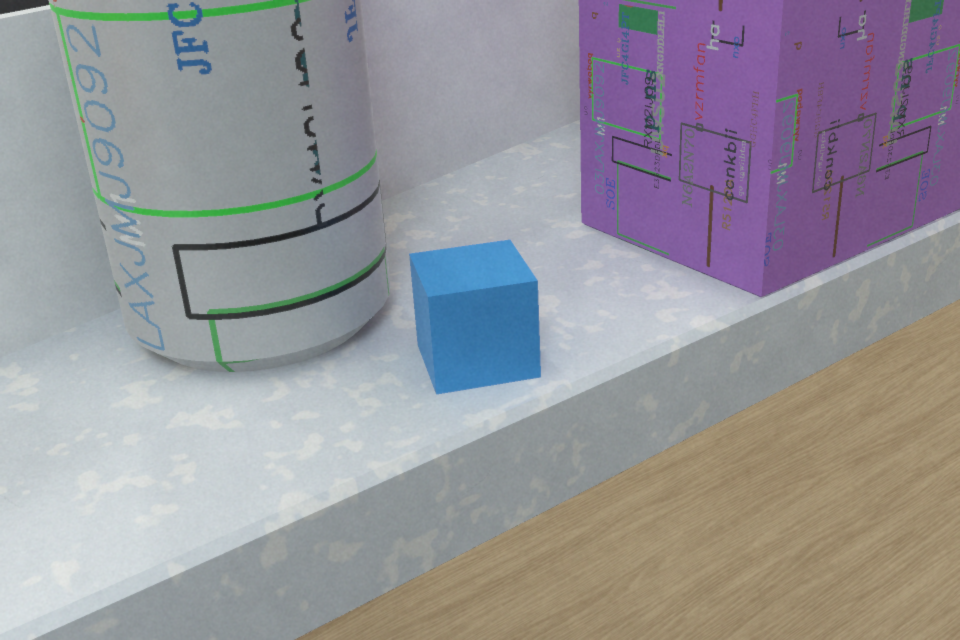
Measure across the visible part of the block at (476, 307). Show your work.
True size ≈ 3.2 cm
Opposite edges: (468, 245), (487, 385)
Size in the image = √((487 - 468)² + (385 - 245)²) = 141 px
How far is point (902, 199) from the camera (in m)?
0.278
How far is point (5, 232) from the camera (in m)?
0.243
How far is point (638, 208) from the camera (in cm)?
28.2
